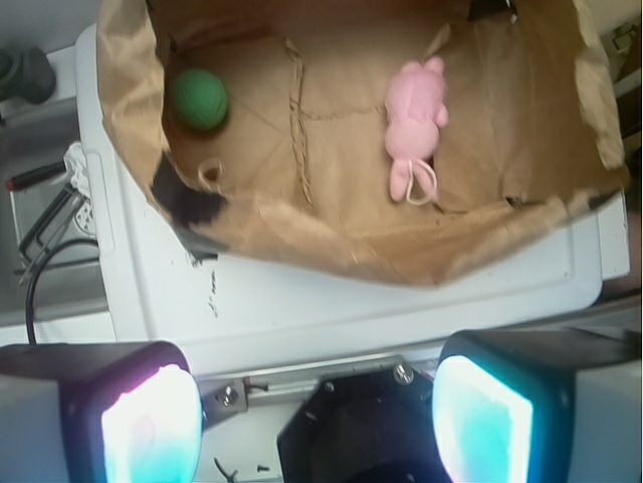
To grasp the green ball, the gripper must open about 4.1 centimeters.
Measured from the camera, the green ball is 23.8 centimeters away.
